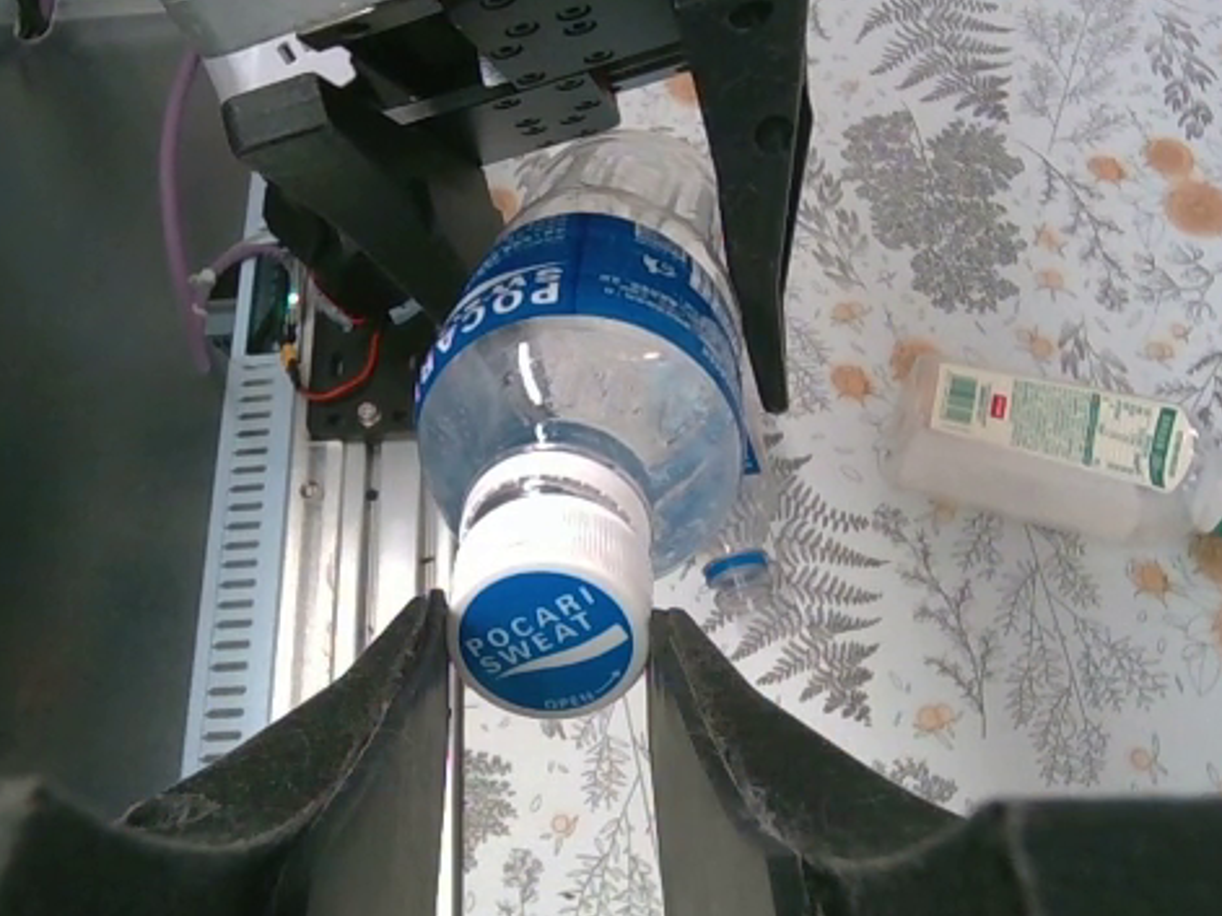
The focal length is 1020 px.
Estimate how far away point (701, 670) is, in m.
0.121
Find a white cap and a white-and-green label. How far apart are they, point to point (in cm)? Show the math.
White cap: pixel (551, 577), depth ≈ 13.8 cm
White-and-green label: pixel (1122, 437), depth ≈ 46.3 cm
Gap across the image ≈ 25.9 cm
Depth gap = 46.3 − 13.8 = 32.5 cm
Distance = √(gap across the image² + depth gap²) = √(25.9² + 32.5²) = 41.6 cm
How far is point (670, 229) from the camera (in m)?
0.203
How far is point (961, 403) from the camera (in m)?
0.472
